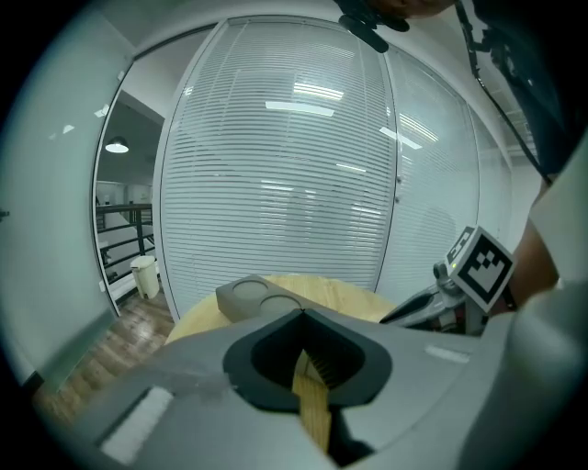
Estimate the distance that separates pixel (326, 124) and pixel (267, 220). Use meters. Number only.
0.499
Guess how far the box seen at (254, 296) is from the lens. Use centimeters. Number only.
27.7
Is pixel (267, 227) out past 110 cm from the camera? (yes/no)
no
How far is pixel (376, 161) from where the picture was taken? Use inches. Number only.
22.1
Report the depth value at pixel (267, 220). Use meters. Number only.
0.558
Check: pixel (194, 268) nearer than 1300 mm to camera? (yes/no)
yes
